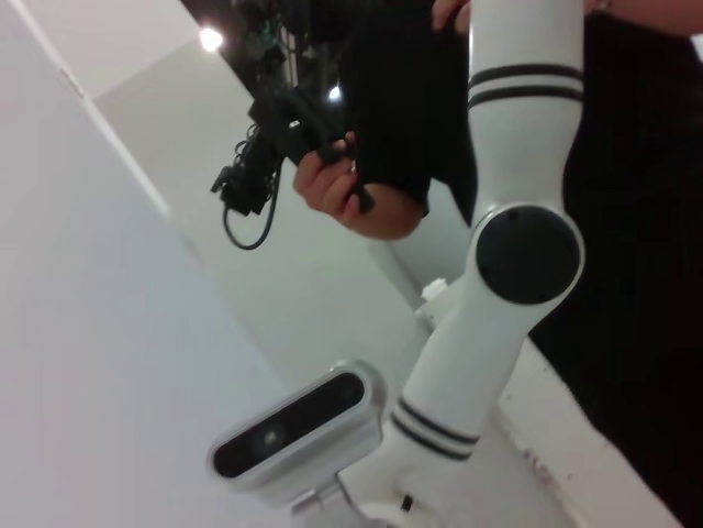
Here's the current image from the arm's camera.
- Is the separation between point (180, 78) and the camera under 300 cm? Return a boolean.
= true
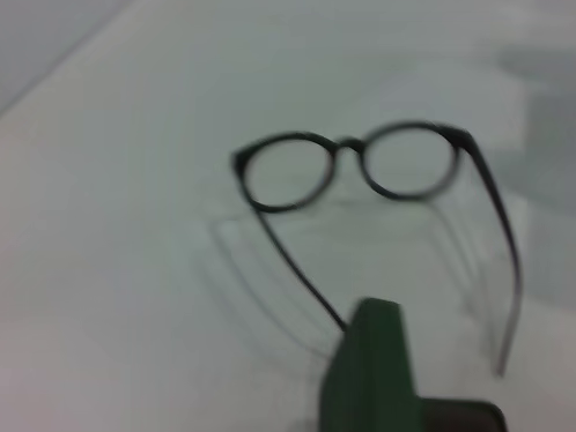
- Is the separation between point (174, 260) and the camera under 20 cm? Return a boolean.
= false
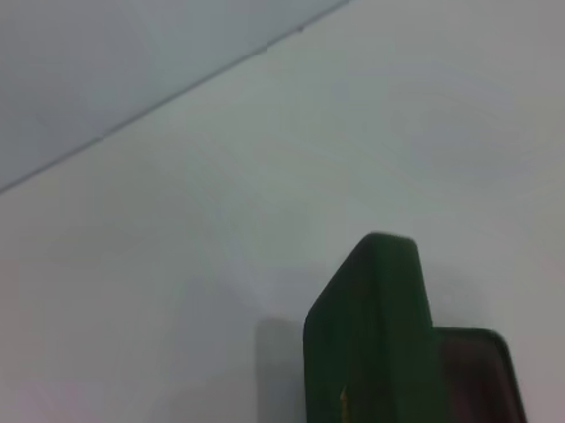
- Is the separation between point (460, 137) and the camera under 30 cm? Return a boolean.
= false
